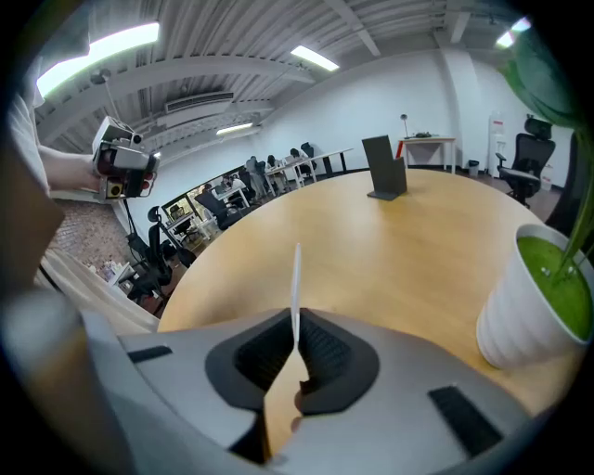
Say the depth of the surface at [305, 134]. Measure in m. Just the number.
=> 3.73
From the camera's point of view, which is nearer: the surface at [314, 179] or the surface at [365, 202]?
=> surface at [365, 202]
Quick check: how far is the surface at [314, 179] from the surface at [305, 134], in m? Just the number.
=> 1.49
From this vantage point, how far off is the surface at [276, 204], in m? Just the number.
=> 0.63
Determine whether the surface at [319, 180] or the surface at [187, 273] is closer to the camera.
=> surface at [187, 273]
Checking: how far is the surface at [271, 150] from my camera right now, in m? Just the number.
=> 4.98
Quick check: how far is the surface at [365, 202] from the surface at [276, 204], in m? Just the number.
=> 0.40
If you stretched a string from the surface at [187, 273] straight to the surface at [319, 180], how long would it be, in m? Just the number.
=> 4.41
